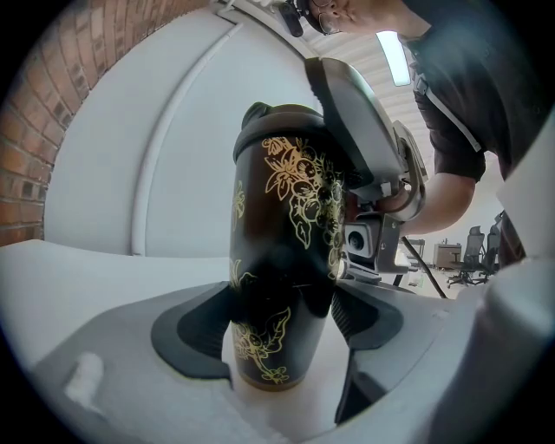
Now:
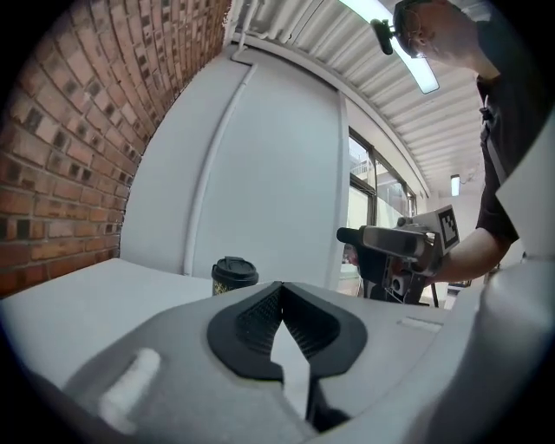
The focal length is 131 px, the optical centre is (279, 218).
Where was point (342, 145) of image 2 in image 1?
hidden
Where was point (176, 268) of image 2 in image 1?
[122, 247]
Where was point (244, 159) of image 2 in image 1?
[221, 106]
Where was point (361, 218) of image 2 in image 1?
hidden
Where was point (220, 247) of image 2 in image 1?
[186, 213]
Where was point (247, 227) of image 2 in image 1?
[223, 186]
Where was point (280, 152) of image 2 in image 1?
hidden
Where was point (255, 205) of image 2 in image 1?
[232, 159]
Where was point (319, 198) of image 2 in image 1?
hidden
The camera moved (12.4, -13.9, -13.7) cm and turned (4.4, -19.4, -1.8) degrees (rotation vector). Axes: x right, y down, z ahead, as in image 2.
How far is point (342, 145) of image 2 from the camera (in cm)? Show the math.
Match in image 1: hidden, so can't triangulate
Estimated depth ≈ 100.2 cm
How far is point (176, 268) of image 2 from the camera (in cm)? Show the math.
Match in image 1: (122, 247)
Lens distortion: too large to triangulate
Estimated depth ≈ 52.6 cm
